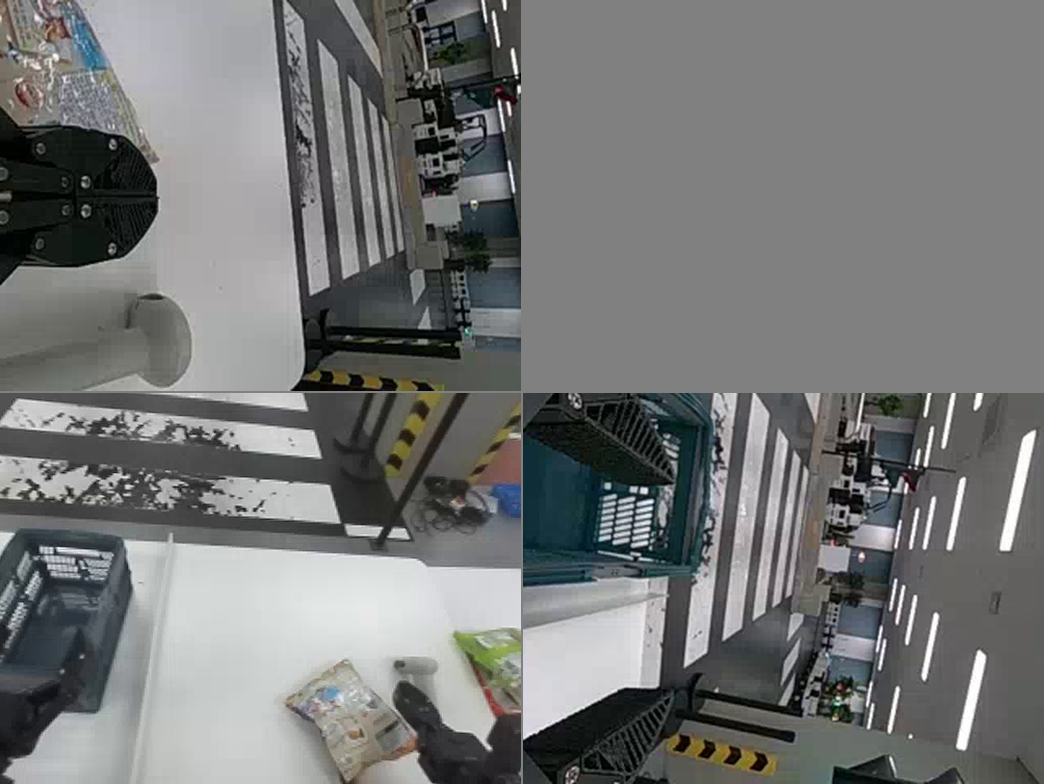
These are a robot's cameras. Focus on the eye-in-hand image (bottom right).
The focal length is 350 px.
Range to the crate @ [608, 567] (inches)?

Roughly 12.7 in from the viewpoint.

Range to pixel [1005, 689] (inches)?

Roughly 126.1 in from the viewpoint.

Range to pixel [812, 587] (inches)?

Roughly 295.3 in from the viewpoint.

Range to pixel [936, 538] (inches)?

Roughly 289.9 in from the viewpoint.

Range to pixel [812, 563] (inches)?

Roughly 288.4 in from the viewpoint.

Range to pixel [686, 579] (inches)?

Roughly 96.9 in from the viewpoint.

